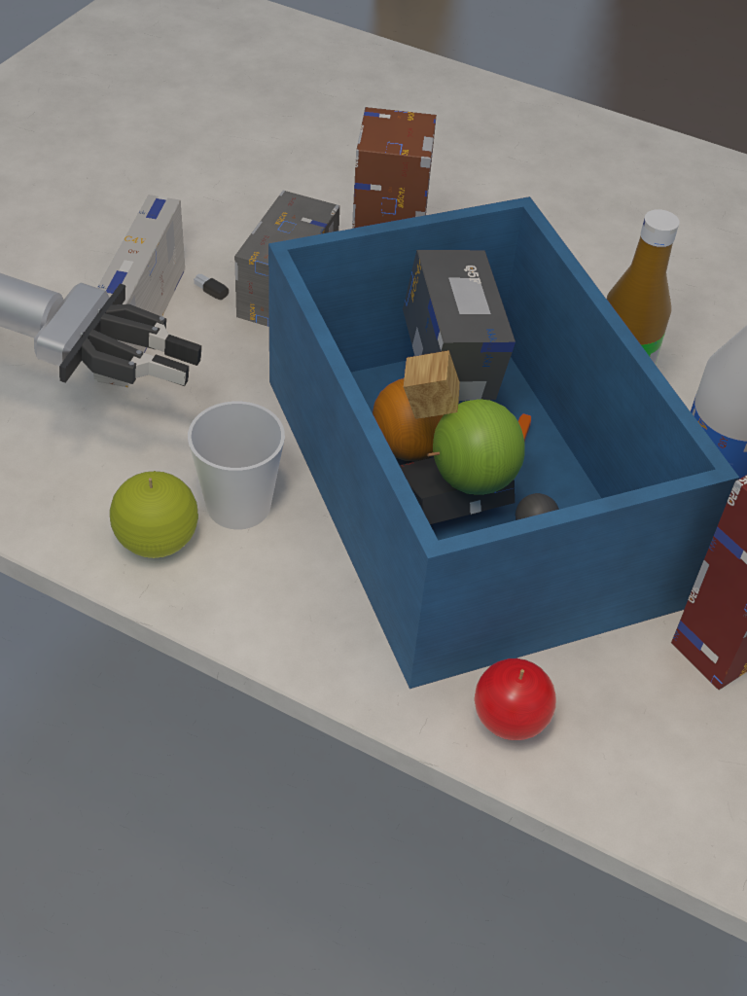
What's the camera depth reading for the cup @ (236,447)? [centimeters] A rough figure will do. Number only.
115

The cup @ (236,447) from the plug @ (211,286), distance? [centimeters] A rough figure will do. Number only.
27

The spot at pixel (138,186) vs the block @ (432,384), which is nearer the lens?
block @ (432,384)

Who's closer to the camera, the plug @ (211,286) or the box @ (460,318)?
box

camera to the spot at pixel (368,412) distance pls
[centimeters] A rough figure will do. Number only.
101

